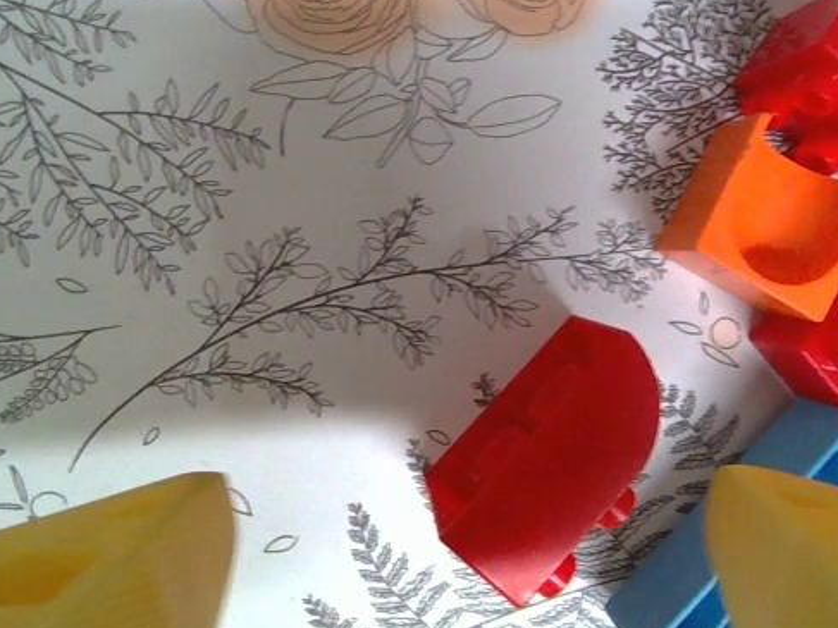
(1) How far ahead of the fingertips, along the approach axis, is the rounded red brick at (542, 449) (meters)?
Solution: Approximately 0.015 m.
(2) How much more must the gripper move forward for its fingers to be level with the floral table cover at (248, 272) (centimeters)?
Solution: Around 5.2 cm to go.
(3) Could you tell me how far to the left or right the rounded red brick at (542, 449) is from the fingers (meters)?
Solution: Maybe 0.012 m right.
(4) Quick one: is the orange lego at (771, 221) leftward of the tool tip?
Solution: No
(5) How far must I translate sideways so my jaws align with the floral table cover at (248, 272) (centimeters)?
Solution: Probably 4.5 cm left.
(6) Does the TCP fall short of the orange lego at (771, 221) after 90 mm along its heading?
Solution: No
